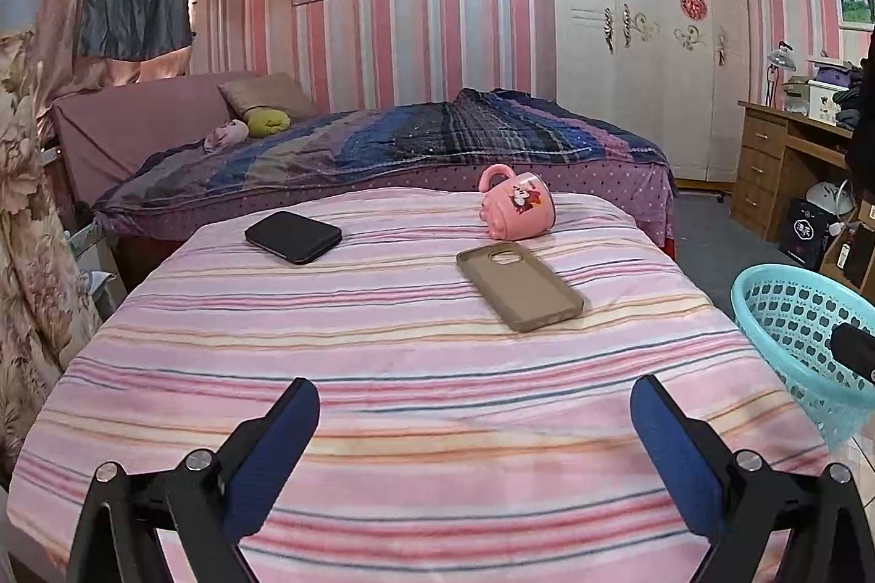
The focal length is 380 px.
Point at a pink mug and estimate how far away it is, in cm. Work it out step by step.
Location: (518, 210)
Endpoints: (481, 203), (552, 200)
Size in pixels = √((552 − 481)² + (203 − 200)²) = 71 px
Real size ≈ 8.5 cm
Distance from the camera = focal length × real size / size in pixels = 380 × 8.5 / 71 = 45.5 cm
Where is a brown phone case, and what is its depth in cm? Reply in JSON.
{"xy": [519, 287], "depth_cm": 36.9}
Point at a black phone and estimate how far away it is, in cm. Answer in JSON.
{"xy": [292, 235], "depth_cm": 46.6}
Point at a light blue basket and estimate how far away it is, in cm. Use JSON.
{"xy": [794, 327], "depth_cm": 37.8}
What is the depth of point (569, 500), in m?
0.177
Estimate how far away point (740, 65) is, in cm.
196.4
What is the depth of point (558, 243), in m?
0.446
